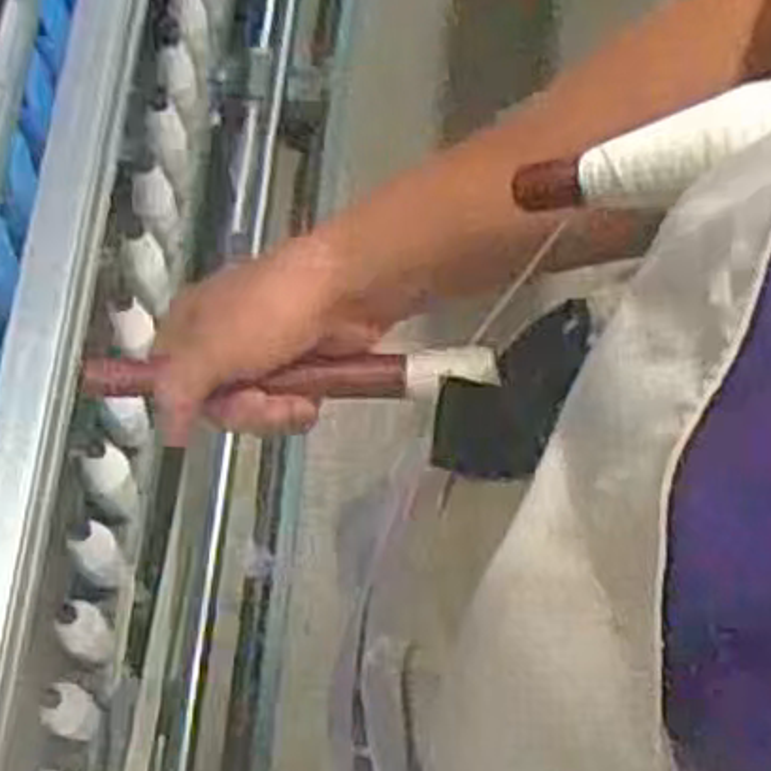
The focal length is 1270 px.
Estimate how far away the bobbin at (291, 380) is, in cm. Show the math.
Edge pixels: (83, 385), (497, 369)
Real size ≈ 19.7 cm
Size in the image = √((497 - 83)² + (385 - 369)²) = 414 px
Distance = focal length × real size / size in the image = 1270 × 19.7 / 414 = 60.4 cm
